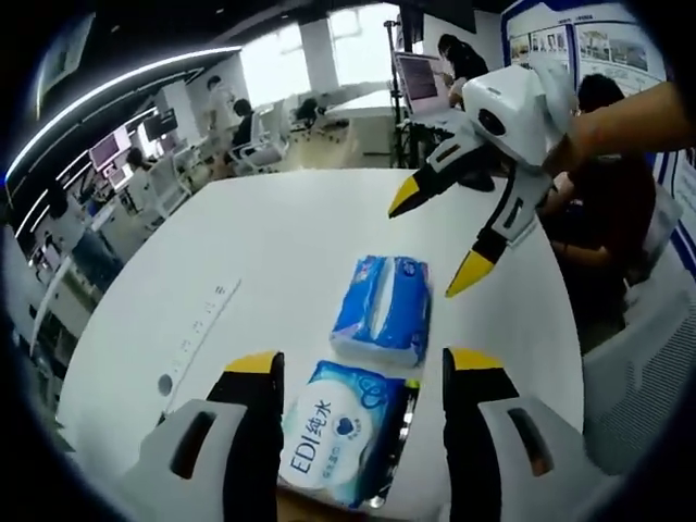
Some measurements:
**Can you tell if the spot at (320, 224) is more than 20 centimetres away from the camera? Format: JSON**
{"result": true}

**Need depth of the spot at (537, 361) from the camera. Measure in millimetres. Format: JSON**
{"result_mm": 203}

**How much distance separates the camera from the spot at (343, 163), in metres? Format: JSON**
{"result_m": 2.656}

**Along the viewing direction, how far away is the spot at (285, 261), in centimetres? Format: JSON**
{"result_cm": 40.1}

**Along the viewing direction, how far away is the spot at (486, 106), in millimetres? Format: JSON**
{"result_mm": 107}

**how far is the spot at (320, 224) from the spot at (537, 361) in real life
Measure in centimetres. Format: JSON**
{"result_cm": 45.2}

